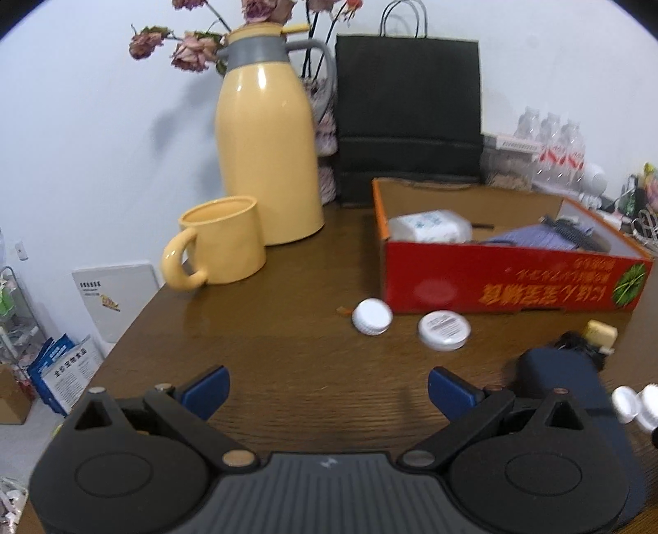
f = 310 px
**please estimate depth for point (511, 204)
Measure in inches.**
15.9 in

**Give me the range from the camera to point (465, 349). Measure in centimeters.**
21.3 cm

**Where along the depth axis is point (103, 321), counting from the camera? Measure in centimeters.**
89.4 cm

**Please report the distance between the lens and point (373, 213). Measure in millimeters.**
510 mm

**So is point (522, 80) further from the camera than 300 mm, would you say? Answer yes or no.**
yes

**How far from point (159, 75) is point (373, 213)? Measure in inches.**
23.4 in

